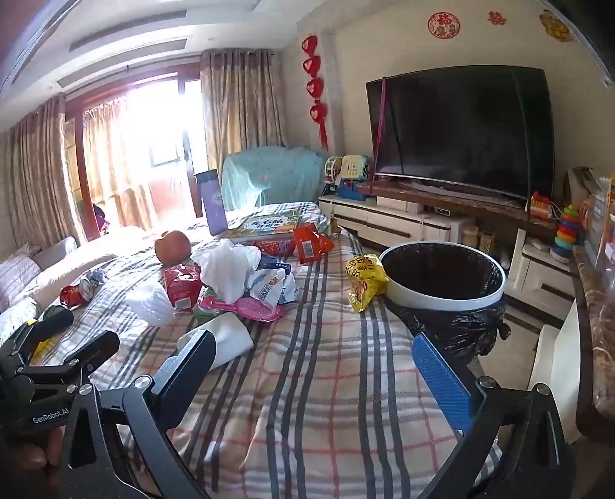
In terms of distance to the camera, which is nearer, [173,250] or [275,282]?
[275,282]

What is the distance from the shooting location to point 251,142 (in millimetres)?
2438

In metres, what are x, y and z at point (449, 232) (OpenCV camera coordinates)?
(0.710, -0.165, 1.068)

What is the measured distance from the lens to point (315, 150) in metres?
2.146

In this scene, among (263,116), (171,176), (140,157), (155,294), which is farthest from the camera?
(171,176)

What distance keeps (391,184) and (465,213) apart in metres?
0.623

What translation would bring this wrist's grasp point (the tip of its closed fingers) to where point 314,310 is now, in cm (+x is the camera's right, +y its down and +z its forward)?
(0.2, 2.2, 16.2)

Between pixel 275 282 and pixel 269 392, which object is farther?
pixel 275 282

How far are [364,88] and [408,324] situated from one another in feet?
6.452

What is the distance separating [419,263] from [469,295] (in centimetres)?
11.3

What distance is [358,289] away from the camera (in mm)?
302

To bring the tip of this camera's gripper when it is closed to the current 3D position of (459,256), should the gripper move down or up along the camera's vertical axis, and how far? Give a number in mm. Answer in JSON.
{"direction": "up", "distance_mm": 50}

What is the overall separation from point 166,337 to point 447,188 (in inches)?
56.65

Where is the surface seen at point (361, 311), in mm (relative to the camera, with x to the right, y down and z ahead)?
(61, 59, 285)

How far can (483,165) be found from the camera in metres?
0.921

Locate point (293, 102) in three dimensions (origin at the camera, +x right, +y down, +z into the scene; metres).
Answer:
(-0.224, -1.904, 2.313)

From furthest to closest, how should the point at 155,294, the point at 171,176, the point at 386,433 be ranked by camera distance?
the point at 171,176, the point at 155,294, the point at 386,433

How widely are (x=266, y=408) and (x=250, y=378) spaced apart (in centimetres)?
4.0

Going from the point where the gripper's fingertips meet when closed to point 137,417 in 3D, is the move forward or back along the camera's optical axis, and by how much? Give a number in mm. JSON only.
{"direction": "back", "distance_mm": 87}

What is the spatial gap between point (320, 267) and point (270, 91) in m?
2.865

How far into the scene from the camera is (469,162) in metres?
0.989

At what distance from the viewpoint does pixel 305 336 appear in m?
0.260

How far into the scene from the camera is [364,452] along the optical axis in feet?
0.438

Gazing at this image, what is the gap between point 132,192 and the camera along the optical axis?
2.796 metres

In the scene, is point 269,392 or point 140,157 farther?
point 140,157

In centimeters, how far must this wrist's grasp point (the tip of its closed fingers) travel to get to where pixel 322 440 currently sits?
10.3

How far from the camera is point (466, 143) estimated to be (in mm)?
950
